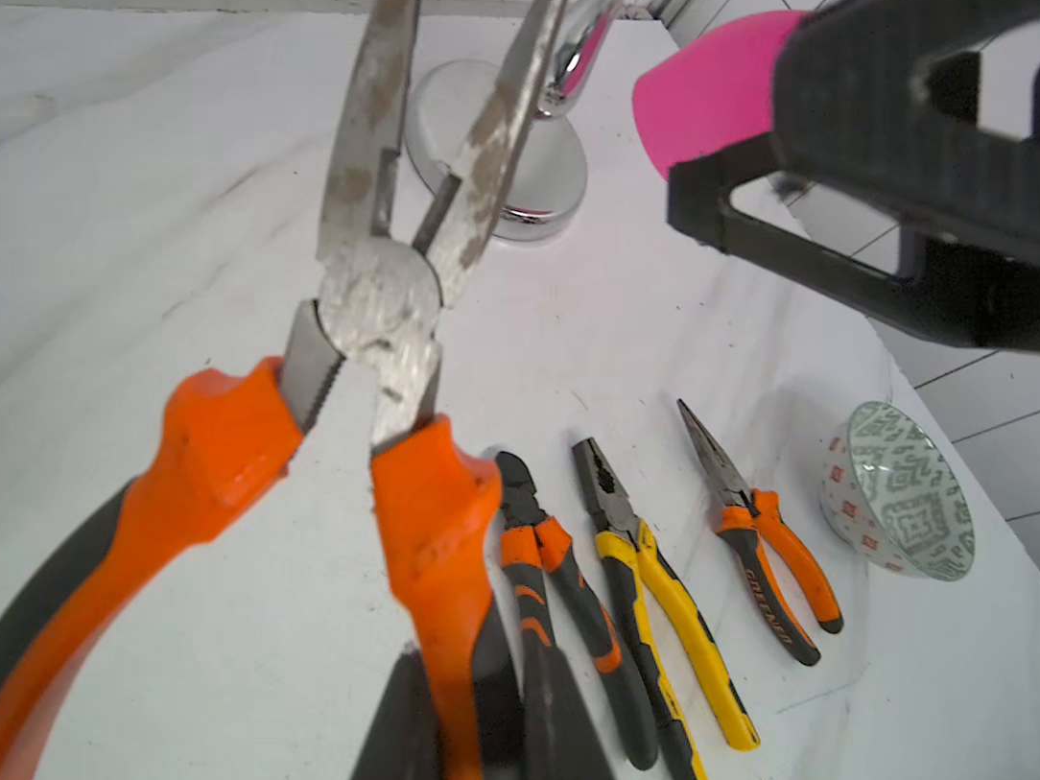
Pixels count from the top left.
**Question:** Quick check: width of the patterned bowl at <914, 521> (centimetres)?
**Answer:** That'd be about 12.7cm.

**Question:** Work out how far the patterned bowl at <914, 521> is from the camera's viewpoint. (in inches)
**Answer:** Depth: 19.1in.

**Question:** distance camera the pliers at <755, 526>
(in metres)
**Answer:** I'd say 0.414m.

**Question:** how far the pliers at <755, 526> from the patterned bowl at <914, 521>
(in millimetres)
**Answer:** I get 167mm.

